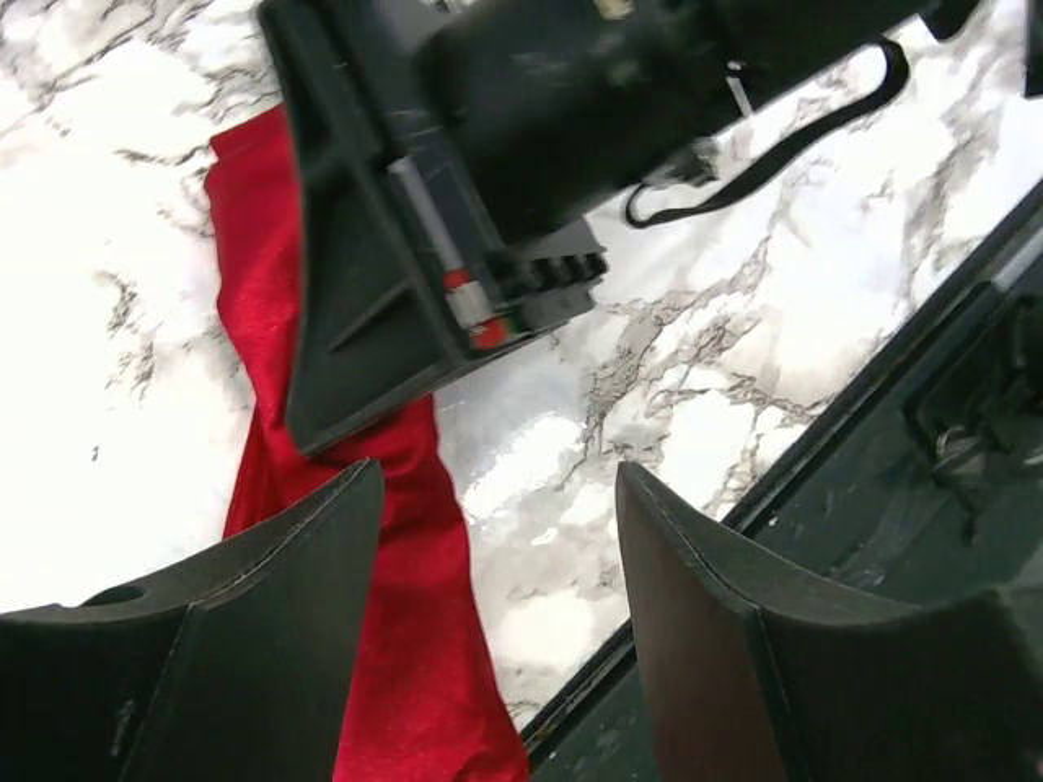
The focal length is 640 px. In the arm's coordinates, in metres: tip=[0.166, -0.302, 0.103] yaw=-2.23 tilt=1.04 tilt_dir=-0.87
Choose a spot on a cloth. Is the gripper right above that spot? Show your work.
Cloth: pixel (426, 720)
Spot straight below the gripper: (433, 479)
Error right in the image ~ 0.000 m
Error up in the image ~ -0.081 m
Image right, in the arm's axes = (cos(yaw), sin(yaw)) = (cos(-2.23), sin(-2.23)) = (-0.612, -0.790)
Image up, in the arm's axes = (-sin(yaw), cos(yaw)) = (0.790, -0.612)
Move = error right * image right + error up * image up = 0.000 * (-0.612, -0.790) + (-0.081) * (0.790, -0.612) = (-0.064, 0.050) m
Target = tip + move = (0.166, -0.302) + (-0.064, 0.050) = (0.102, -0.252) m
Distance to move = sqrt((-0.064)**2 + 0.050**2) = 0.081 m
Lined up (within 0.02 m)? 0.081 >= 0.02, so no
